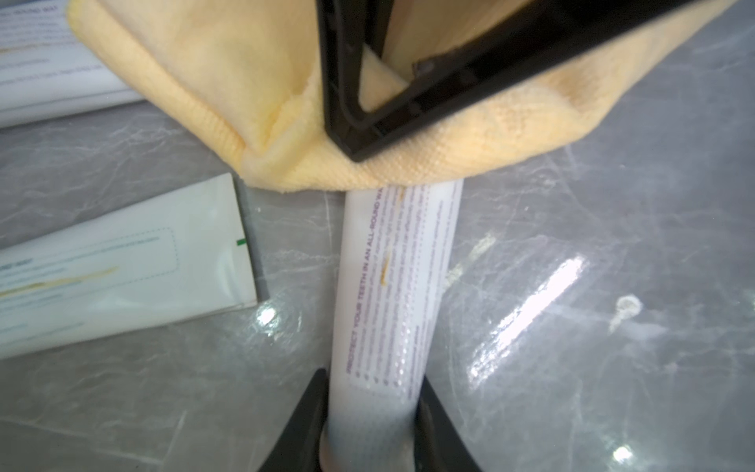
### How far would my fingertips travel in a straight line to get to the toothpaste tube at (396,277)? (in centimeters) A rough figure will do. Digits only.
4

